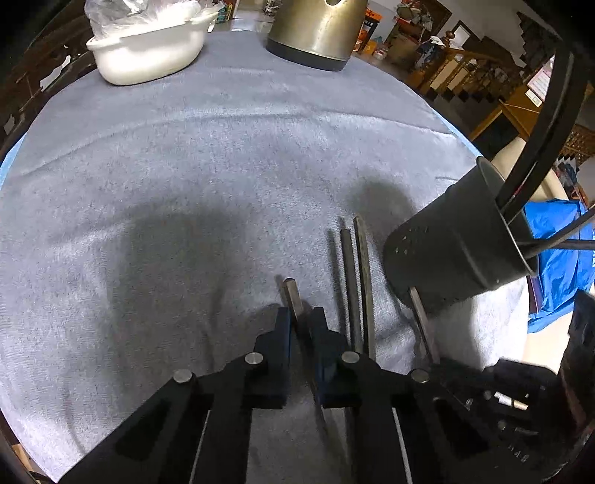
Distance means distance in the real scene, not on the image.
distance from point [145, 279] to point [296, 299]?
Answer:
89 mm
Any grey cloth in view? (Y/N)
Answer:
Y
i need the depth for point [435, 300]
Answer:
133 mm
Give a pixel on a dark metal cup, and its distance along the optical axis in mm.
Answer:
[457, 242], 100 mm
